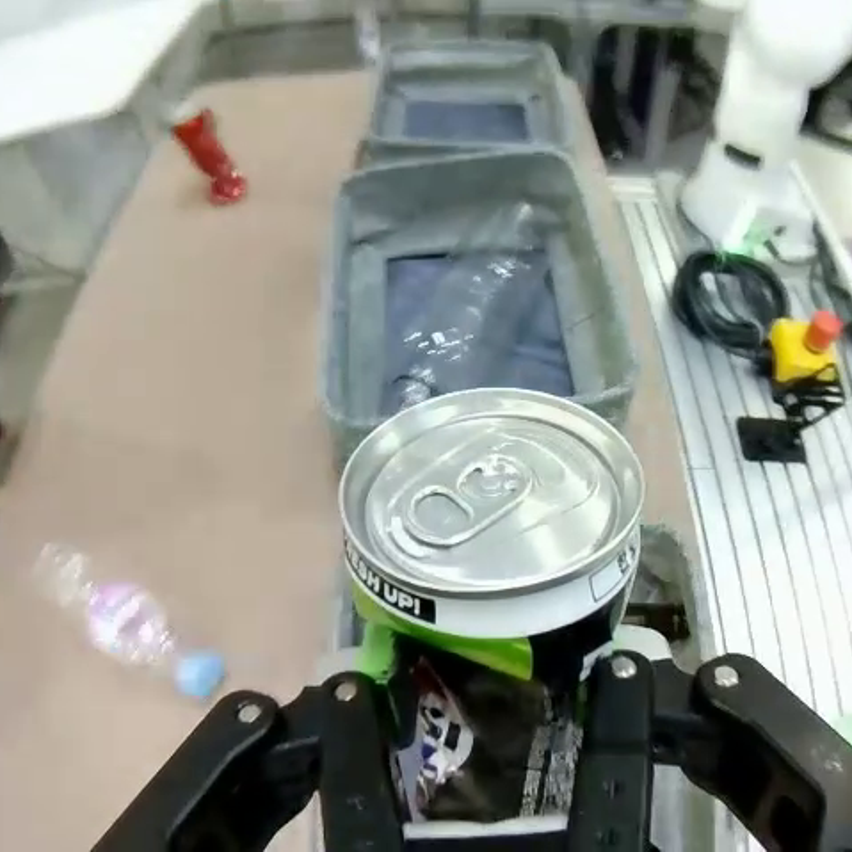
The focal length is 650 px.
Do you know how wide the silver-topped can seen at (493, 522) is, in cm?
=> Best guess: 5.3cm.
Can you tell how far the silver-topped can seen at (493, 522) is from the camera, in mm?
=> Roughly 110mm.
